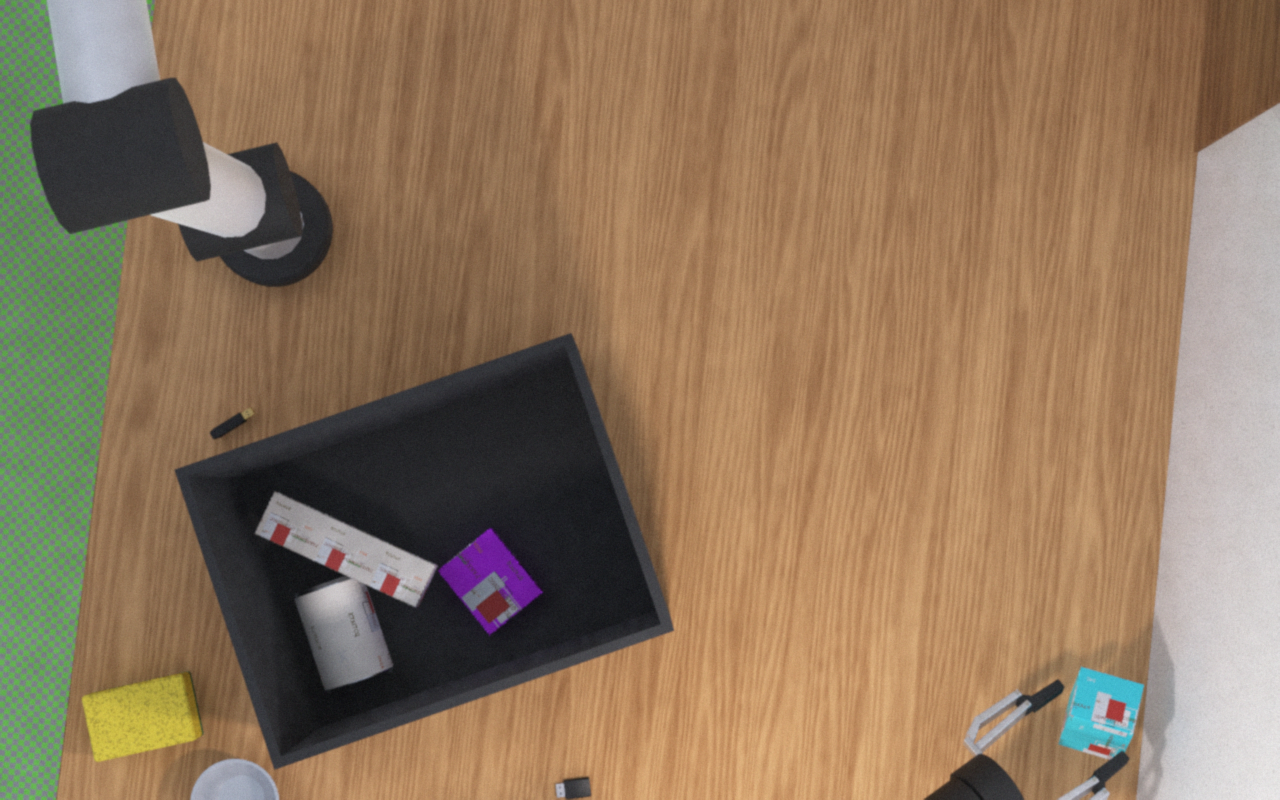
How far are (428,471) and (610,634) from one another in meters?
0.283

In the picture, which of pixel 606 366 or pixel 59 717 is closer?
pixel 606 366

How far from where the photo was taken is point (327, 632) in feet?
6.217

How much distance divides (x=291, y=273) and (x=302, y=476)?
0.711 ft

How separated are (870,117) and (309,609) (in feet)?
2.600

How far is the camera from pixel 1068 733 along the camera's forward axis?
6.113ft

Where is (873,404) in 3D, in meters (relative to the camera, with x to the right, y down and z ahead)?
(0.251, 0.005, 1.983)

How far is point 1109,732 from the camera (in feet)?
6.004

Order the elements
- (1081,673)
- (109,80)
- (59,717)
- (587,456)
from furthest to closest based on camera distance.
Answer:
(59,717) → (587,456) → (1081,673) → (109,80)

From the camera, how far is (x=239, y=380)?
6.508ft

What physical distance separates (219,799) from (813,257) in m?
0.857

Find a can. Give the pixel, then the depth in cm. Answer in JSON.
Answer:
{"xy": [343, 633], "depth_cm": 189.4}

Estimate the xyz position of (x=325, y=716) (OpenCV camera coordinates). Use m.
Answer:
(-0.334, 0.336, 1.963)

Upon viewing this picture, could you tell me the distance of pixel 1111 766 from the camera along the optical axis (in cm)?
183.1

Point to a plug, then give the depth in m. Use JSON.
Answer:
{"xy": [231, 423], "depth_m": 1.968}

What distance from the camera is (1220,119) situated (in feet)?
6.269

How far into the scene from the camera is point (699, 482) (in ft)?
6.491

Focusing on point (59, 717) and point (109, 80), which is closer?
point (109, 80)

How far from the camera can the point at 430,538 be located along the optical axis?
1972 mm
